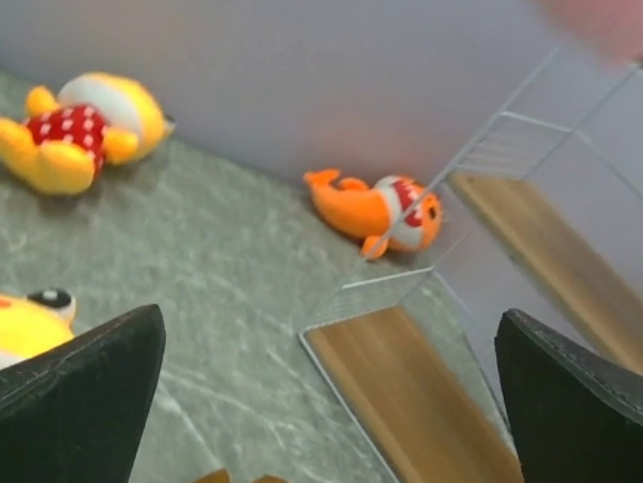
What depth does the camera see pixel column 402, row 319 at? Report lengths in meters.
Approximately 0.750 m.
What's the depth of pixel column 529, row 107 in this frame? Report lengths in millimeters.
Approximately 831 mm.
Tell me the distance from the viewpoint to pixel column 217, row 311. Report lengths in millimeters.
Approximately 594 mm.
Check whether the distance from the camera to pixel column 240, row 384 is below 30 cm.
No.
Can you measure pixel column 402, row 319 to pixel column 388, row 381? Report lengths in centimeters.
Approximately 11.9 cm.
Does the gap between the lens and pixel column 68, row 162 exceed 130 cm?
No.
